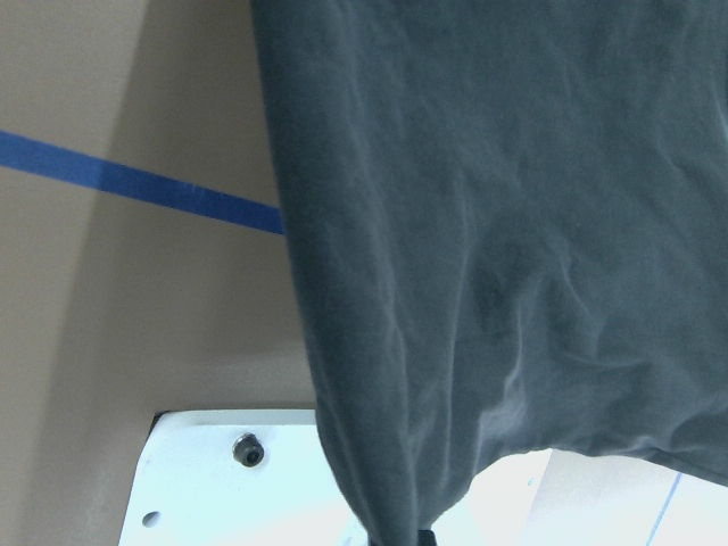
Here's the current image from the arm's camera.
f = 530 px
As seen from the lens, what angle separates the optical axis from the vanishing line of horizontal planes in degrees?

approx. 55°

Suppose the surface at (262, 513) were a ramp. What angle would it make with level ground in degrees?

approx. 2°

